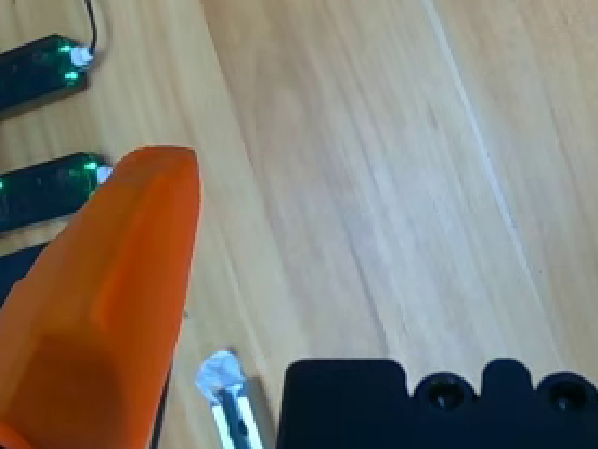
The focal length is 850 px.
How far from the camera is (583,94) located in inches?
12.09

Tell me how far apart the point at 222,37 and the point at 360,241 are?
0.102 metres

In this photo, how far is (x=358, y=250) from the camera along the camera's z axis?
335 millimetres

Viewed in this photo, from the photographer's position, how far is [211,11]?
354mm

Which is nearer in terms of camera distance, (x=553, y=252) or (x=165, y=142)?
(x=553, y=252)

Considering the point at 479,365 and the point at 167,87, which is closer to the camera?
the point at 479,365

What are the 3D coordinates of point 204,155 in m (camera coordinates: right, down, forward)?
(-0.038, -0.029, 0.355)

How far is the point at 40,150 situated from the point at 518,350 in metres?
0.217

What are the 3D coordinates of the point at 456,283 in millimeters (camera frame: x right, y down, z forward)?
(60, 22, 323)

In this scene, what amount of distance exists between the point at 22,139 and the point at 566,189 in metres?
0.231

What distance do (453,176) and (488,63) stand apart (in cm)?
4.6

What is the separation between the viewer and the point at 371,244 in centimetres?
33.3

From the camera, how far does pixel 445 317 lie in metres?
0.324

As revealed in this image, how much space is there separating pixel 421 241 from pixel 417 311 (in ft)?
0.086

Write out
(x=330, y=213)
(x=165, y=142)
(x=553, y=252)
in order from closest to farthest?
(x=553, y=252) → (x=330, y=213) → (x=165, y=142)

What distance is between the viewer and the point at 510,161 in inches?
12.44

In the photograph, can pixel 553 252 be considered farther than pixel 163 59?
No

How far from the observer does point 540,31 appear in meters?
0.312

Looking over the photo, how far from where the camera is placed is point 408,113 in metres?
0.329

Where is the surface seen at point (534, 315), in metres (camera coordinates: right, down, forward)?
(0.088, 0.034, 0.314)

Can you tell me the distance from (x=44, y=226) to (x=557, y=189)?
0.214 meters

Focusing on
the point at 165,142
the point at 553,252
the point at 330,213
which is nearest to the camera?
the point at 553,252

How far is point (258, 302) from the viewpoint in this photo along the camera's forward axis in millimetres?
348
